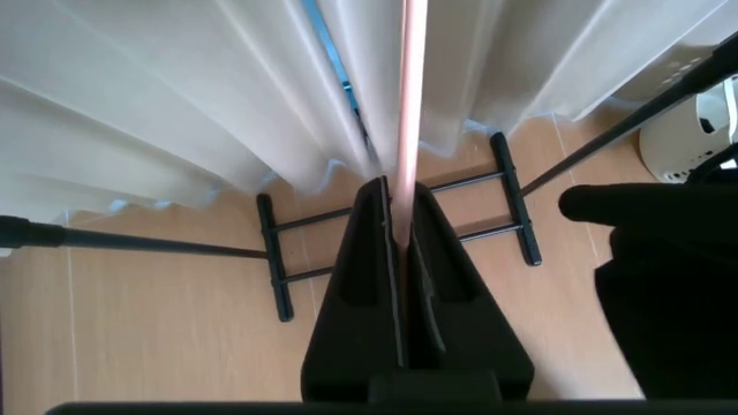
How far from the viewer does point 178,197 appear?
3.746 feet

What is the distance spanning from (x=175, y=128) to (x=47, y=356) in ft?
3.504

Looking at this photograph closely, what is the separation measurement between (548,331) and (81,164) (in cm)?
123.7

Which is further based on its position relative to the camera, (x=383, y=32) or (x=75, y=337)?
(x=75, y=337)

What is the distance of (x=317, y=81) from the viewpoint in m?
0.602

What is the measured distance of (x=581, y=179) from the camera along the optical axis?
3.663ft

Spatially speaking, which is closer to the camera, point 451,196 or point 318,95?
point 318,95

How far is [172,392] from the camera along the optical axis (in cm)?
116.5

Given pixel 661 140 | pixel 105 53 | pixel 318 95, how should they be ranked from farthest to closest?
pixel 661 140 > pixel 318 95 > pixel 105 53

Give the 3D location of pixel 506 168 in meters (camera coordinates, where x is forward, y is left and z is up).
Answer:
(1.123, -0.428, 0.113)

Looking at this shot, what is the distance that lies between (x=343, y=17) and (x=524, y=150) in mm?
878

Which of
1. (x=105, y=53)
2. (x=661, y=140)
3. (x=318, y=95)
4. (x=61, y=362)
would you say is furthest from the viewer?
(x=61, y=362)

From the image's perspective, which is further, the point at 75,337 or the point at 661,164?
the point at 75,337

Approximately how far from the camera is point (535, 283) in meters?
1.088

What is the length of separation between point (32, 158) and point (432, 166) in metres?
0.968

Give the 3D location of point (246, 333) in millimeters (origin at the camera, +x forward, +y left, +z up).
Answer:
(1172, 365, -396)

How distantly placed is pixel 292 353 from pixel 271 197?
1.615 ft

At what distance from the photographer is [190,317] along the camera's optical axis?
1202 mm

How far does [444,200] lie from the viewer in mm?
1157

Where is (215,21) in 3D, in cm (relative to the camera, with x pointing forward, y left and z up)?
(49.4, 19.5, 24.4)

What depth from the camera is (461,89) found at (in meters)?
0.728

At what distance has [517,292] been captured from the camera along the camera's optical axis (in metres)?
1.091

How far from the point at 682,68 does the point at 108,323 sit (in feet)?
5.914
